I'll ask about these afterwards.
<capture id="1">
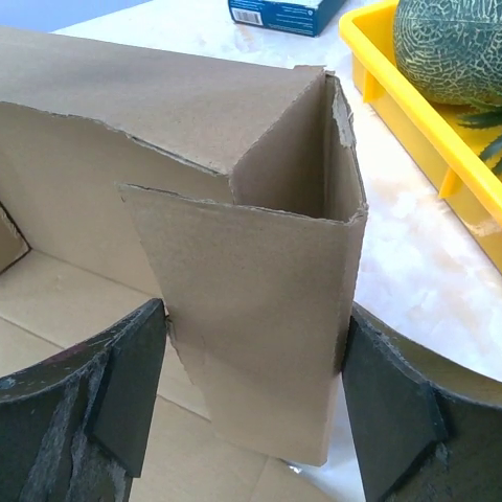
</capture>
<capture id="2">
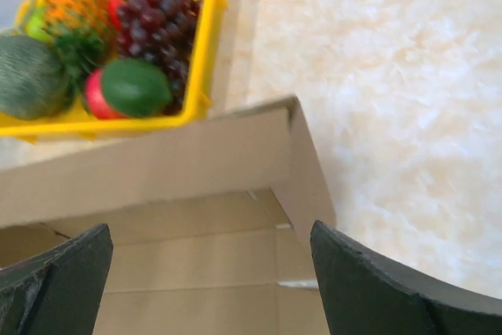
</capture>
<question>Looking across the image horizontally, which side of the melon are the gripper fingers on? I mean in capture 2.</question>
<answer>right</answer>
